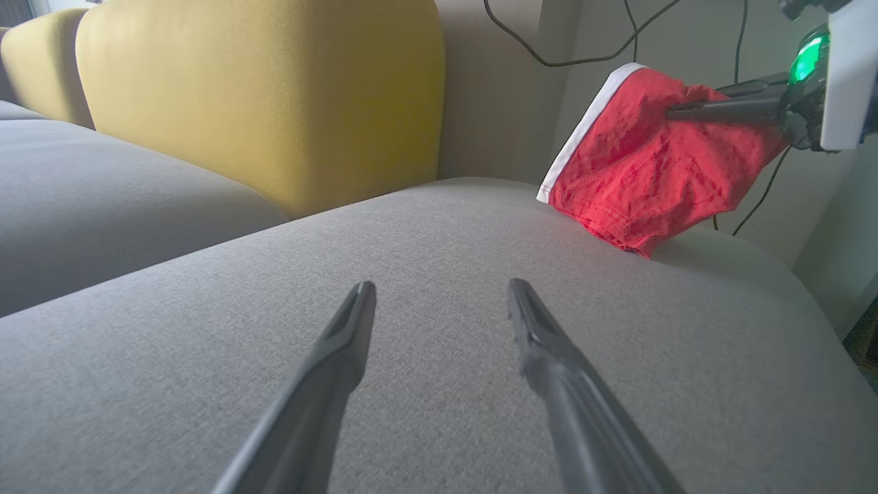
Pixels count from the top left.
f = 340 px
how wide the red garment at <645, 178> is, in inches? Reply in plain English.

Side to side, the width of the red garment at <645, 178> is about 5.9 inches.

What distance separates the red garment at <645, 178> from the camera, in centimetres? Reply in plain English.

The range from the camera to the red garment at <645, 178> is 29.9 centimetres.

